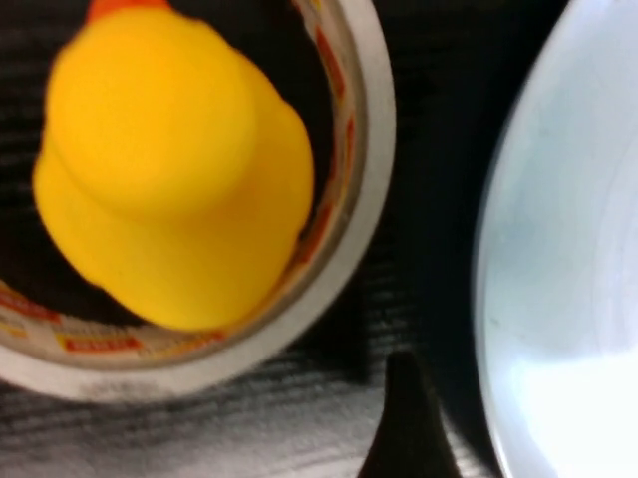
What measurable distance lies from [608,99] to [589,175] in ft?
0.059

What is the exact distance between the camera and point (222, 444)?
14.0cm

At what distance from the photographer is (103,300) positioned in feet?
0.415

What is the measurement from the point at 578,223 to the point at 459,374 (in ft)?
0.150

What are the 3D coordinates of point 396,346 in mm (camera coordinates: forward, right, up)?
(144, 19, -24)

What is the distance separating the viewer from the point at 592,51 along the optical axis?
0.449 ft

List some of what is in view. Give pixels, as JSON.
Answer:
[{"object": "yellow duck", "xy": [168, 168]}]

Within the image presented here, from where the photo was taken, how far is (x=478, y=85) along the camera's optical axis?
0.455 feet

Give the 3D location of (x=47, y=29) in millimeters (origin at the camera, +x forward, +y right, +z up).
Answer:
(118, -52, 43)

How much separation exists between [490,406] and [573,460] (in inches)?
1.19

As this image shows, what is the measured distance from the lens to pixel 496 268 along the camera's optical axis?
0.456 ft

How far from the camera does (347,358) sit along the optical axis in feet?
0.469

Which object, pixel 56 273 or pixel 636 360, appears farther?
pixel 636 360

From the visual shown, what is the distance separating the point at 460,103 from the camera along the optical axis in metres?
0.139

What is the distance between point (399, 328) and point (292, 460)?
40 mm

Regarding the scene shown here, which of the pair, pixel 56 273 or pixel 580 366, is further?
pixel 580 366

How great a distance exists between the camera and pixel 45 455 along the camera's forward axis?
0.439 ft
